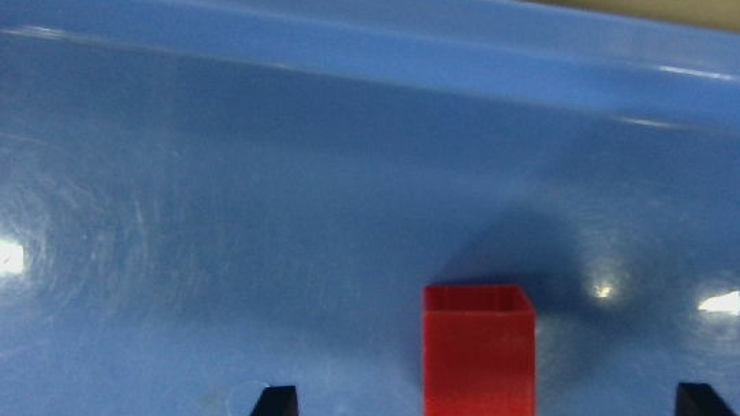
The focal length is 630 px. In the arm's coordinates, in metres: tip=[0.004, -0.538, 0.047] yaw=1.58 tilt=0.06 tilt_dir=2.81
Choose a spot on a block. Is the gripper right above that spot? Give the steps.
Block: pixel (475, 378)
Where the gripper would land: (486, 378)
Error right in the picture ~ -0.003 m
Error up in the picture ~ 0.000 m
Picture right, in the arm's axes = (cos(yaw), sin(yaw)) = (cos(1.58), sin(1.58)) = (-0.009, 1.000)
Picture up, in the arm's axes = (-sin(yaw), cos(yaw)) = (-1.000, -0.009)
Move = error right * picture right + error up * picture up = -0.003 * (-0.009, 1.000) + 0.000 * (-1.000, -0.009) = (0.000, -0.003) m
Goal = tip + move = (0.004, -0.538) + (0.000, -0.003) = (0.004, -0.541) m
Distance to move = sqrt(0.000**2 + (-0.003)**2) = 0.003 m
Lined up (within 0.02 m)? 0.003 < 0.02, so yes
